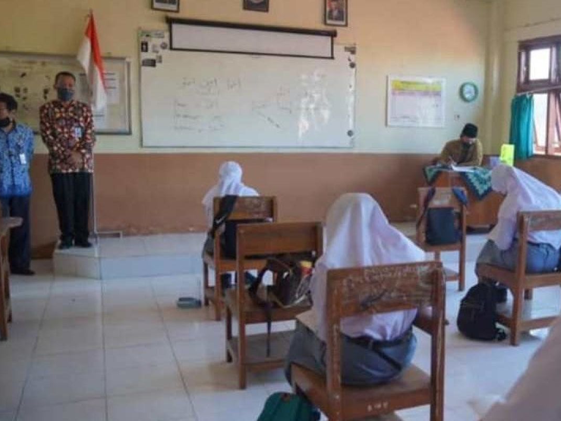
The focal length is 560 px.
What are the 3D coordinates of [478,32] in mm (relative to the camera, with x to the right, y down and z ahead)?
(2451, -2194, 6933)

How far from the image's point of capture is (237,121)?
6013 mm

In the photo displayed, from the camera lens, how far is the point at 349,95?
6450mm

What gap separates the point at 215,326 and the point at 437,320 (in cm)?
205

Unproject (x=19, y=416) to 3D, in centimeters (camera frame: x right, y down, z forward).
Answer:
(-119, 94, 254)

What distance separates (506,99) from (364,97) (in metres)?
1.92

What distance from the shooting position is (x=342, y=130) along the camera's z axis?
6.46 m

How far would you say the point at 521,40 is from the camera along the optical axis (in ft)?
22.1

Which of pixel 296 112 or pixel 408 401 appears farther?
pixel 296 112

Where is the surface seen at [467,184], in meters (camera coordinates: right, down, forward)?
(2.01, -0.28, 6.03)

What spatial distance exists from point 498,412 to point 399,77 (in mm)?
5940

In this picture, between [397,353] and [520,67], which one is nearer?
[397,353]

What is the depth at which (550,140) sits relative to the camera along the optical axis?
6.56 m

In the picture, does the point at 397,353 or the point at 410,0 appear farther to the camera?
the point at 410,0

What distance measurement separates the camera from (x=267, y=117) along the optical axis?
613 centimetres

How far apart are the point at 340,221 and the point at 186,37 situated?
4272 mm

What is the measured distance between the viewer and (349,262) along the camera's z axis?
2.01 meters

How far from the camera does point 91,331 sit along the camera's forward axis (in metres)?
3.66

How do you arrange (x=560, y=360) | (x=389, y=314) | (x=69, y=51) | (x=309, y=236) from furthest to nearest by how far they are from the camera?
(x=69, y=51)
(x=309, y=236)
(x=389, y=314)
(x=560, y=360)

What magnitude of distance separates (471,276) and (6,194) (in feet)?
13.6

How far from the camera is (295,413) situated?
1.92 m

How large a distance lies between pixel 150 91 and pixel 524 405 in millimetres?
5194

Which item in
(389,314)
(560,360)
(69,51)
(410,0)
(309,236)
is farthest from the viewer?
(410,0)
